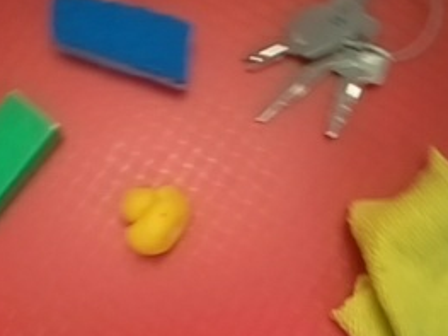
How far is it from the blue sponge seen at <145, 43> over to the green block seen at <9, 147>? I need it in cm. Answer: around 7.7 cm
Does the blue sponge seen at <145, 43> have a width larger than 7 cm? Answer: no
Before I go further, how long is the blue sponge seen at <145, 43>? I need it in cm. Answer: around 6.6 cm
